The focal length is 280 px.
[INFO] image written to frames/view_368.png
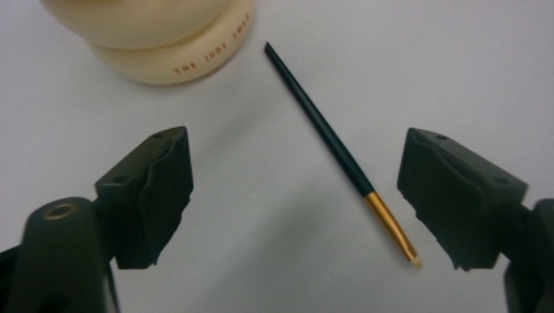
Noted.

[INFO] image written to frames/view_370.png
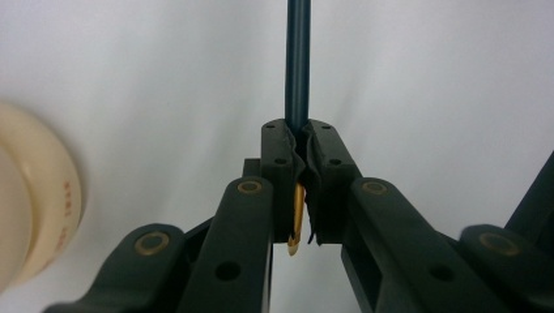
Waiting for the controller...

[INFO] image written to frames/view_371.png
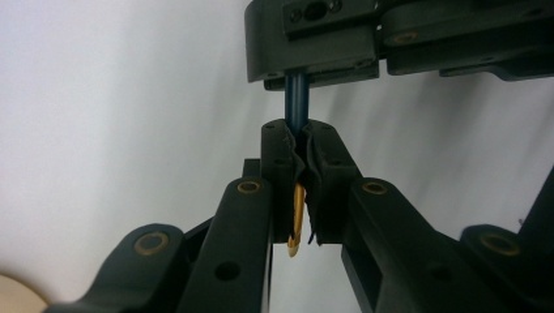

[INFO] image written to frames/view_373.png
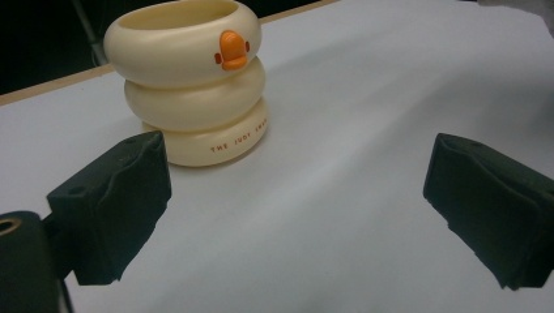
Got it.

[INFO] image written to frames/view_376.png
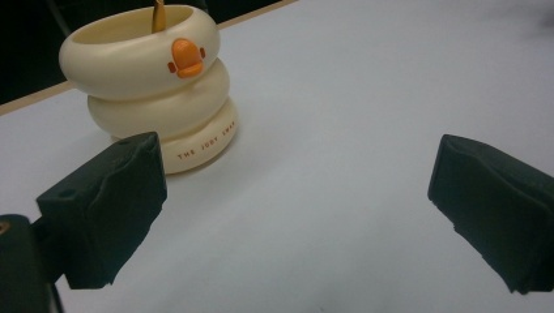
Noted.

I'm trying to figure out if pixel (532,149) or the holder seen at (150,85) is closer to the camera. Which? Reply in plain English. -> That's the holder seen at (150,85).
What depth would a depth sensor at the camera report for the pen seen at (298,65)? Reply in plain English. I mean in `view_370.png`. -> Around 3.5 inches.
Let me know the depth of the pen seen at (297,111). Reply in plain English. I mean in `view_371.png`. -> I'd say 3.6 inches.
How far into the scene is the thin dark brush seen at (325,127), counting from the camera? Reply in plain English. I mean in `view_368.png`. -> About 6.2 inches from the camera.
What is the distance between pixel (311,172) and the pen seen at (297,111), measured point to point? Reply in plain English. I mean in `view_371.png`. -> I'd say 0.8 inches.
